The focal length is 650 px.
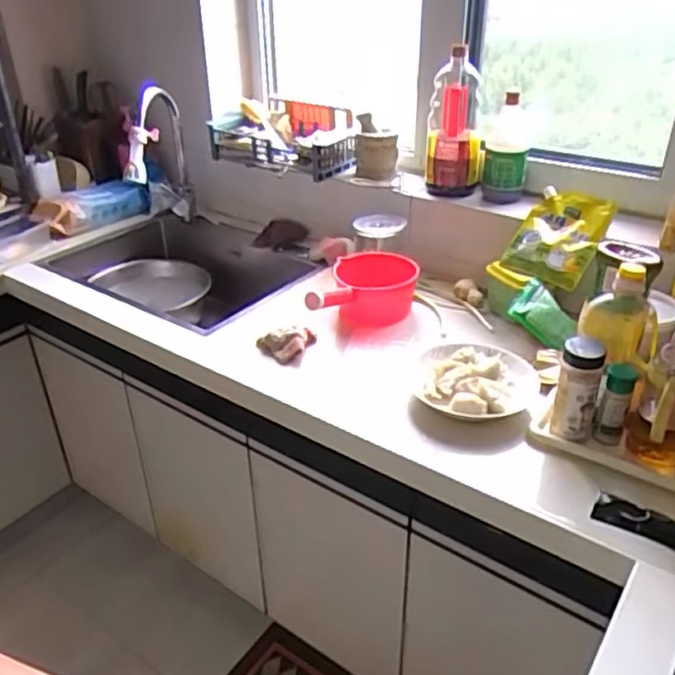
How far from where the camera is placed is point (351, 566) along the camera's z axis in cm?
125.9

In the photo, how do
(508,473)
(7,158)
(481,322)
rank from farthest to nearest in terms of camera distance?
1. (7,158)
2. (481,322)
3. (508,473)

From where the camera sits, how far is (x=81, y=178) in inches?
74.14

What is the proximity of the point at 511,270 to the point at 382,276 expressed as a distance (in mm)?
262

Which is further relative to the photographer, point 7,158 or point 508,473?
point 7,158

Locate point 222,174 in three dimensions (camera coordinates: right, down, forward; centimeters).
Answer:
(-31.1, -44.1, 176.7)

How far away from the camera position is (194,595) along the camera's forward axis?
2150 mm

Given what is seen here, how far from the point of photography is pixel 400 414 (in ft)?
3.47

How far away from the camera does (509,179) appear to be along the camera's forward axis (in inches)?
55.22

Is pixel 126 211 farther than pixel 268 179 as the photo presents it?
Yes

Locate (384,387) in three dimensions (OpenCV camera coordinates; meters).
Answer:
(0.080, 0.085, 1.111)

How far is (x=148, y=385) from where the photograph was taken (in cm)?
145.2

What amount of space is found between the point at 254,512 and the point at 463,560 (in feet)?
1.75

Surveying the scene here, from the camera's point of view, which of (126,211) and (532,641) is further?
(126,211)

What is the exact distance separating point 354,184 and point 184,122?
1.755 ft

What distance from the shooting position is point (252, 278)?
1.68 m

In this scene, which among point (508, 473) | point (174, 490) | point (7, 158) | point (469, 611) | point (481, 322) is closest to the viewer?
point (508, 473)

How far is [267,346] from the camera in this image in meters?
1.24

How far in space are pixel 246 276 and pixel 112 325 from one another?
429mm

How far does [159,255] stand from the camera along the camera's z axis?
1864mm

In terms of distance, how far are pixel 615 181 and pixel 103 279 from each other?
4.273 ft

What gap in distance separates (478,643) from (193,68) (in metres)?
1.57

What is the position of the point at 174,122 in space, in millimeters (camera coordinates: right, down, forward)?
(-446, -586, 1778)
